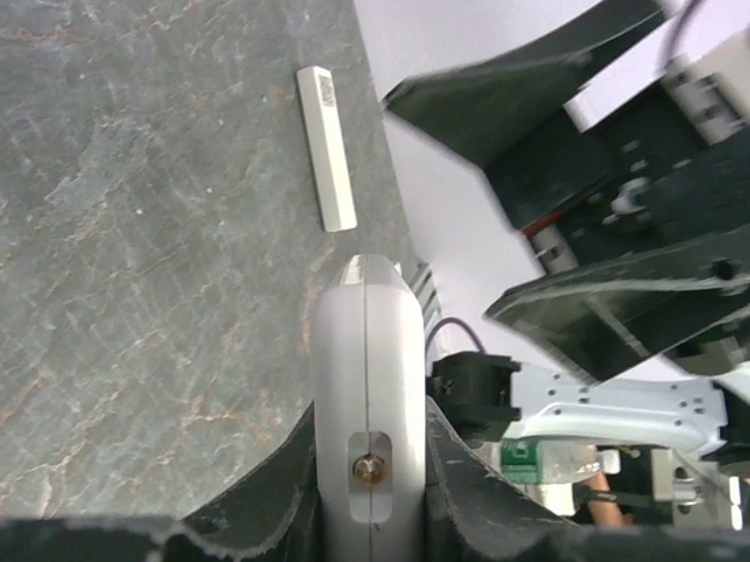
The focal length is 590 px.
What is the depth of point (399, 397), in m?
0.086
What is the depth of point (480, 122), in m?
0.244
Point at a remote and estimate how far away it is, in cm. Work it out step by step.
Pixel: (370, 396)
Endpoints: (316, 434), (424, 431)
Span in the image = sqrt((424 - 316)**2 + (434 - 431)**2) = 108 px
Real span ~ 1.6 cm
Distance from the camera = focal length * real span / span in the image = 590 * 1.6 / 108 = 8.7 cm
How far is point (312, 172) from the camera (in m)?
0.549
